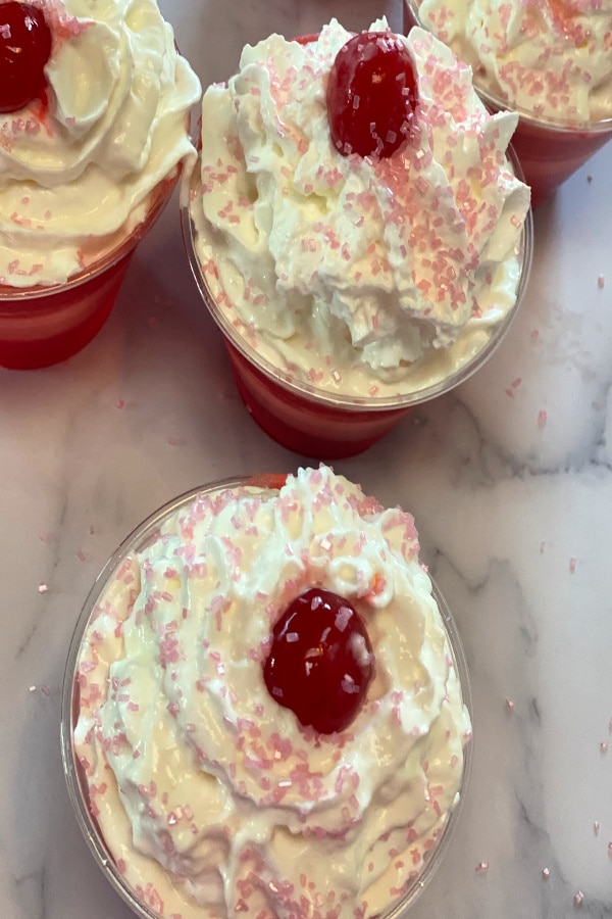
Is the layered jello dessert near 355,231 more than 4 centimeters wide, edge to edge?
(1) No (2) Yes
(2) Yes
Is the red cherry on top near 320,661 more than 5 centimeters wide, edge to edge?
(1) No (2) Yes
(1) No
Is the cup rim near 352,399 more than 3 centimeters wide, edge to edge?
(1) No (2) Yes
(2) Yes
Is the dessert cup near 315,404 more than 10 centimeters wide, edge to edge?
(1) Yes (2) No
(2) No
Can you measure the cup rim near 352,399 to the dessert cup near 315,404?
0.9 centimeters
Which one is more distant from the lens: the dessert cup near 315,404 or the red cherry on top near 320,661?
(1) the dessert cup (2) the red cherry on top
(1) the dessert cup
